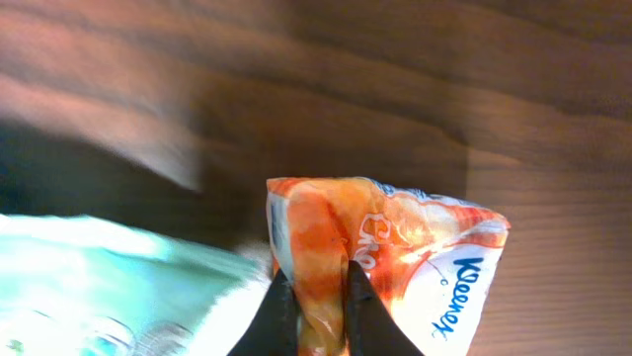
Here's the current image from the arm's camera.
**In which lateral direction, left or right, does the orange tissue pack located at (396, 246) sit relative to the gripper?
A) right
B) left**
A) right

